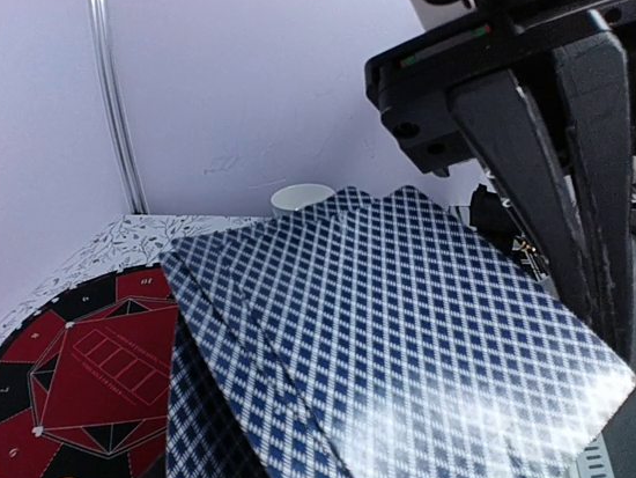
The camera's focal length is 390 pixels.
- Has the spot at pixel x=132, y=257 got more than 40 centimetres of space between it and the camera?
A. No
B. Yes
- B
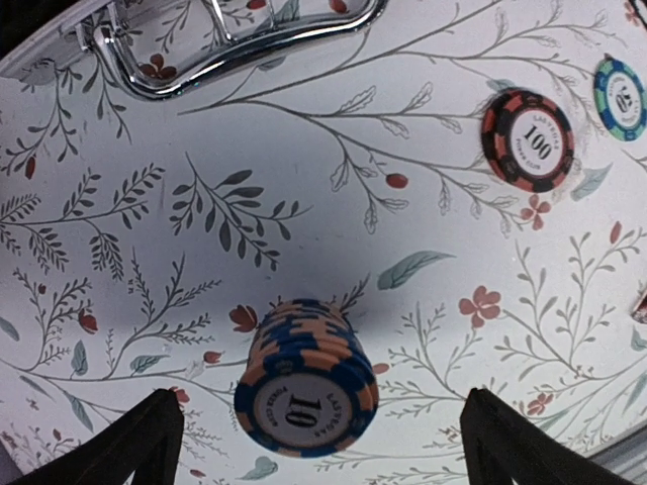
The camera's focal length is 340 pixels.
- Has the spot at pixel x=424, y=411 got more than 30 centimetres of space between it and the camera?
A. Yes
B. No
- B
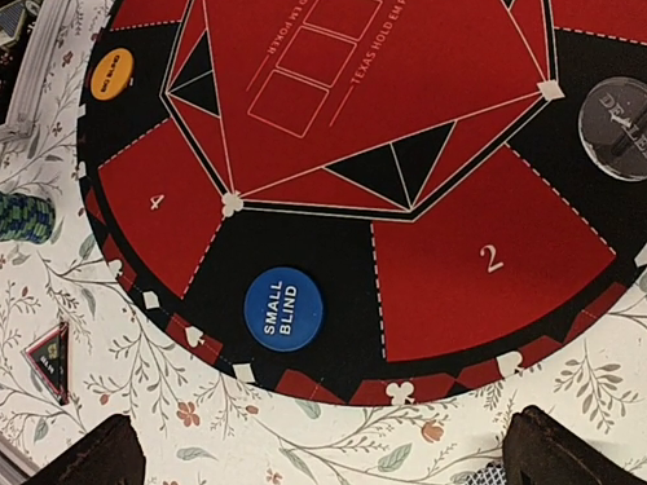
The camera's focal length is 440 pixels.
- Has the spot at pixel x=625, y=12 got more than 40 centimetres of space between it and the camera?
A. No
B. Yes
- A
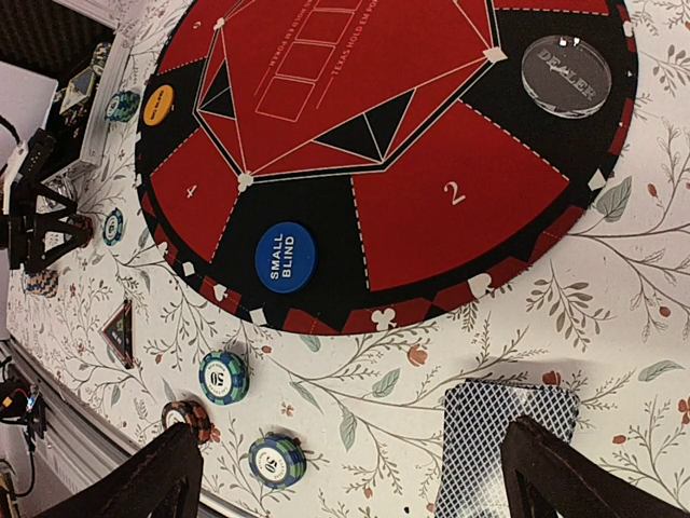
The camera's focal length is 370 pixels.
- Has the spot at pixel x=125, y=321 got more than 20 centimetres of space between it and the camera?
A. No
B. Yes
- B
